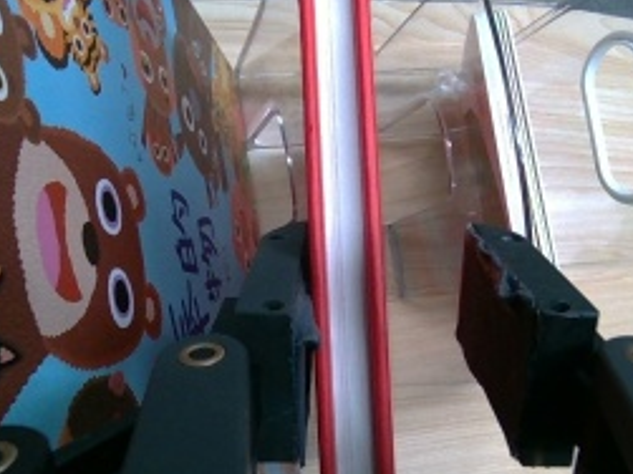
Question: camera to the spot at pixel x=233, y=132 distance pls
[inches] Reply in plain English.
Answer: The spot at pixel x=233, y=132 is at a depth of 10.6 inches.

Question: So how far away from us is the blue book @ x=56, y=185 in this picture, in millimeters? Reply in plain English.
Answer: The blue book @ x=56, y=185 has a depth from the camera of 93 millimeters.

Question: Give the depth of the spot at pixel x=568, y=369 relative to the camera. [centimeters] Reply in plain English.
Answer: Measured from the camera, the spot at pixel x=568, y=369 is 7.7 centimeters away.

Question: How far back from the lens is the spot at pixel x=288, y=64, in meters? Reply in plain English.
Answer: The camera is separated from the spot at pixel x=288, y=64 by 0.232 meters.

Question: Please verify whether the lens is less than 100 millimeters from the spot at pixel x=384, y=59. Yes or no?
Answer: no

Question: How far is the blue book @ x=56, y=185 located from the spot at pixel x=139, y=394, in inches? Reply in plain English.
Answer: The real-world distance between the blue book @ x=56, y=185 and the spot at pixel x=139, y=394 is approximately 1.8 inches.

